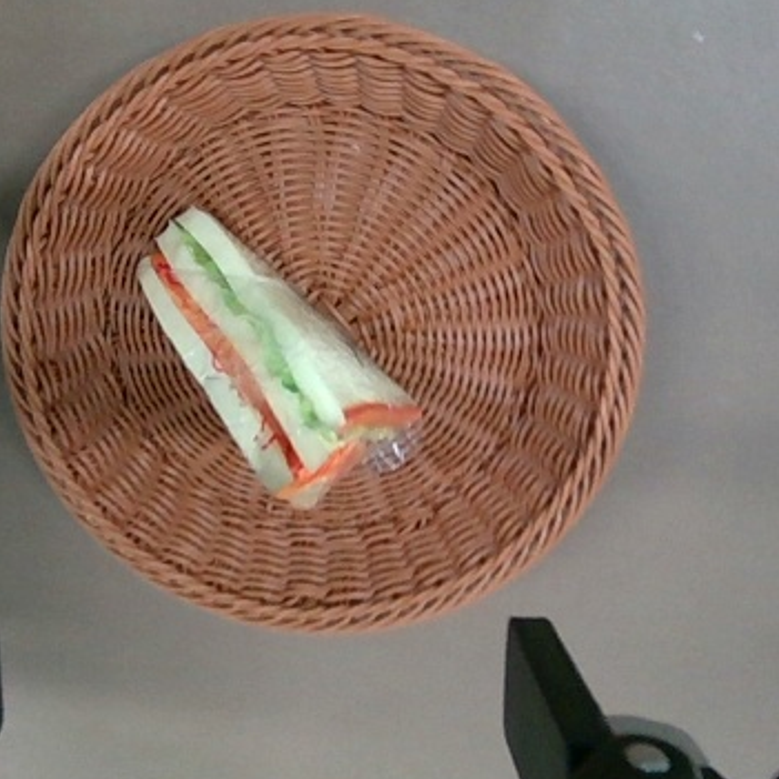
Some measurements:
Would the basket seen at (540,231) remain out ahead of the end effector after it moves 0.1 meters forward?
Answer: Yes.
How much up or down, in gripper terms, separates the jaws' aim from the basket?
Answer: Up 0.068 meters.
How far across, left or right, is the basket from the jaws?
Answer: Right 0.114 meters.
